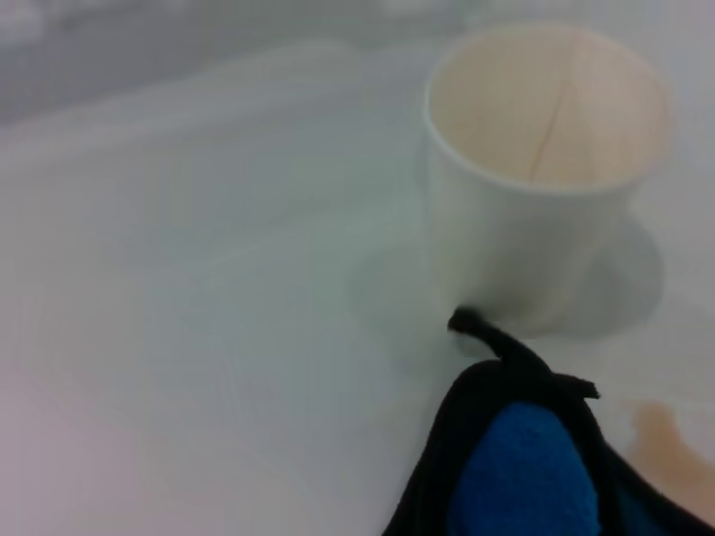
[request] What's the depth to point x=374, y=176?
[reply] 27.9 cm
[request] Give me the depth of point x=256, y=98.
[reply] 30.7 cm
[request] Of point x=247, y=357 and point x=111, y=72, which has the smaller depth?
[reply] point x=247, y=357
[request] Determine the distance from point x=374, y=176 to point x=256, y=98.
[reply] 7.2 cm
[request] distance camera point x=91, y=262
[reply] 25.3 cm
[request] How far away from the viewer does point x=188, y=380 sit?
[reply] 22.5 cm
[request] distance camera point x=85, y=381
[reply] 22.4 cm
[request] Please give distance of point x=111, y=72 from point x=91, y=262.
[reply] 11.3 cm
